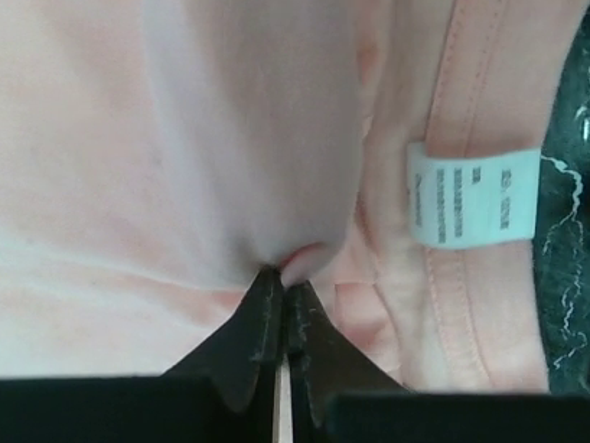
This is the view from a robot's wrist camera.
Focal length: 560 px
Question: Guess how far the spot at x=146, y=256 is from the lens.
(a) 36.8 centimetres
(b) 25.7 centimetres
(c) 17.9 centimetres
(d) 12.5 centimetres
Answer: c

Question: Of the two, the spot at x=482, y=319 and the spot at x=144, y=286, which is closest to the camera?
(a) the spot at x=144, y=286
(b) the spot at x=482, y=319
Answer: b

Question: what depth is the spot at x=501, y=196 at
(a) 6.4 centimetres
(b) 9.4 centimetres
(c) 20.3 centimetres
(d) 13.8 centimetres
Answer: d

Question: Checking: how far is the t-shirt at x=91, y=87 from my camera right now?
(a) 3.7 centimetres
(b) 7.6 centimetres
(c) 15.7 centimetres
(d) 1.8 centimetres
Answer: c

